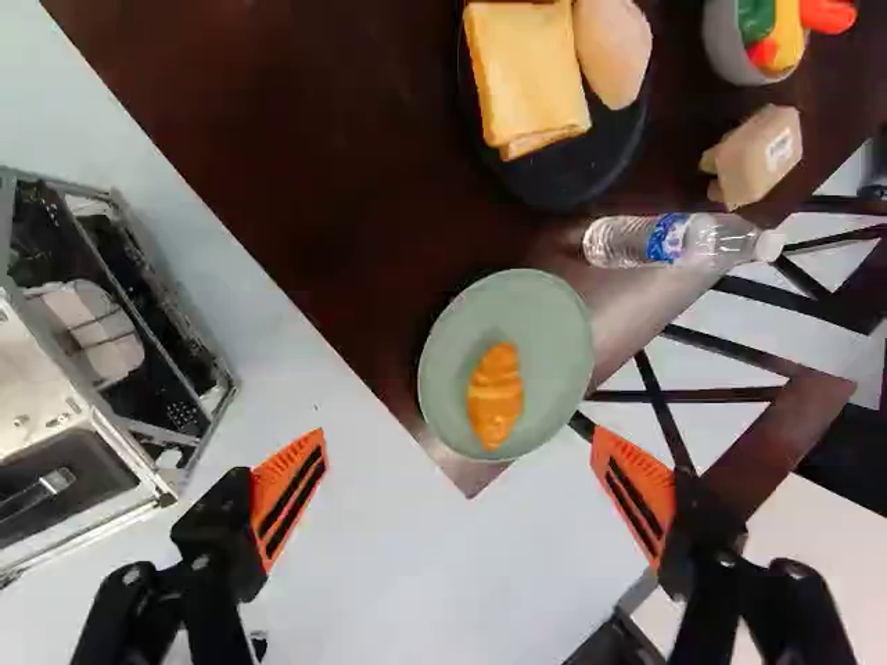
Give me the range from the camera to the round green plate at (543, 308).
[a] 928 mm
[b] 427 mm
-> [b]
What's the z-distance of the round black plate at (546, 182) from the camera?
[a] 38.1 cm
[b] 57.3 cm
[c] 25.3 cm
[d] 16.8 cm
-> [a]
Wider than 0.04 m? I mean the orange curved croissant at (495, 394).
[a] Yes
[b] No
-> [a]
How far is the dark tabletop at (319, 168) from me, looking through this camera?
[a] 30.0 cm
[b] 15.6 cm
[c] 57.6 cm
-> [a]
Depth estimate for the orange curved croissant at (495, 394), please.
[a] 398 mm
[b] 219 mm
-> [a]
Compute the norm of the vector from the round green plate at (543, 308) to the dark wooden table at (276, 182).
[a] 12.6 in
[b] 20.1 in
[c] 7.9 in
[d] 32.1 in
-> [a]
